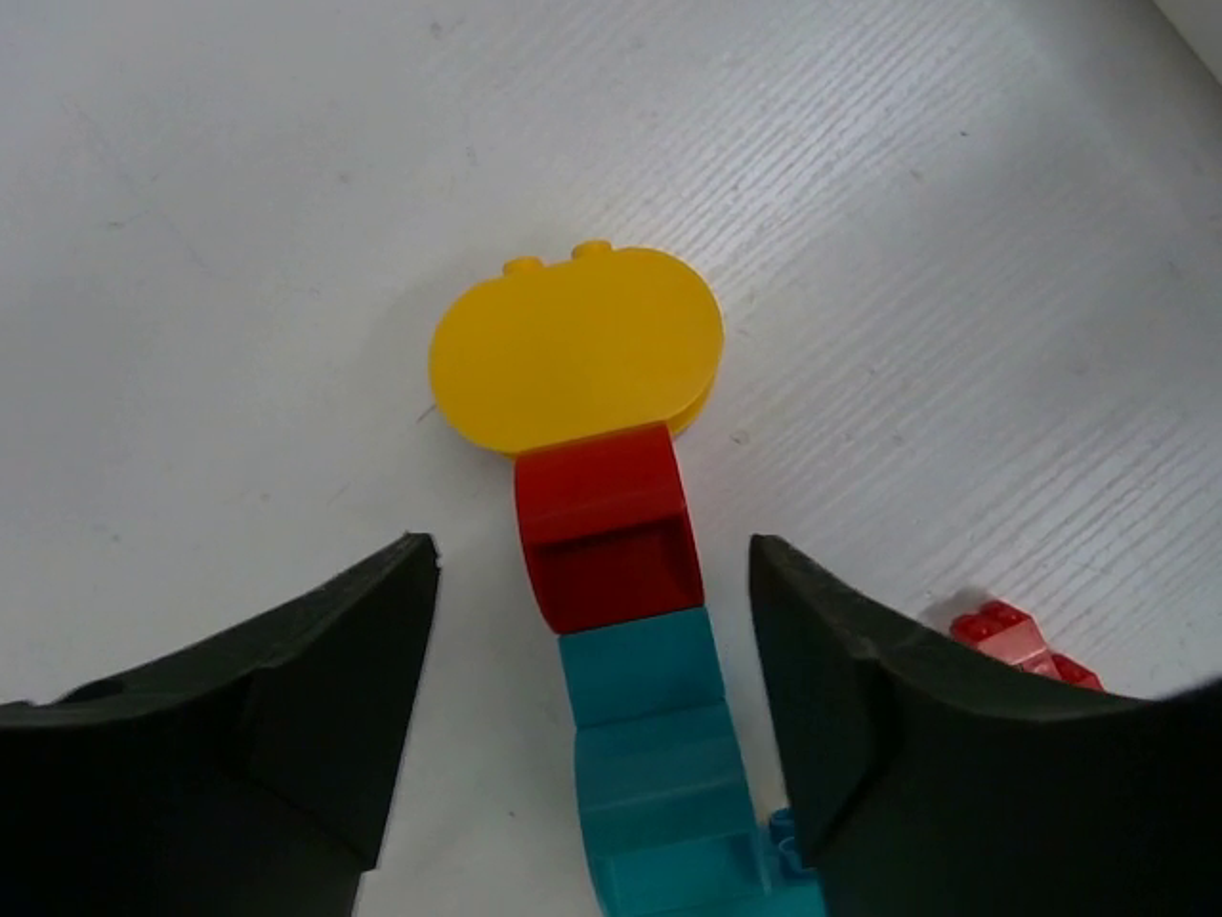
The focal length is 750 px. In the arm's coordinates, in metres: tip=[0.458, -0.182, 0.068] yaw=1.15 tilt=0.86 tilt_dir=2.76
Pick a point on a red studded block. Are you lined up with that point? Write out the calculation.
Red studded block: at (604, 526)
Where the gripper would land if it went straight down: (587, 550)
Gap right in the image ≈ 0.004 m
Gap up in the image ≈ 0.006 m
Image right, in the arm's axes = (cos(yaw), sin(yaw)) = (cos(1.15), sin(1.15)) = (0.408, 0.913)
Image up, in the arm's axes = (-sin(yaw), cos(yaw)) = (-0.913, 0.408)
Move = gap right × image right + gap up × image up = 0.004 × (0.408, 0.913) + 0.006 × (-0.913, 0.408) = (-0.004, 0.006) m
Goal = tip + move = (0.458, -0.182) + (-0.004, 0.006) = (0.454, -0.176) m
Length of the move = √((-0.004)² + 0.006²) = 0.007 m
Lined up (within 0.02 m)? 0.007 < 0.02, so yes
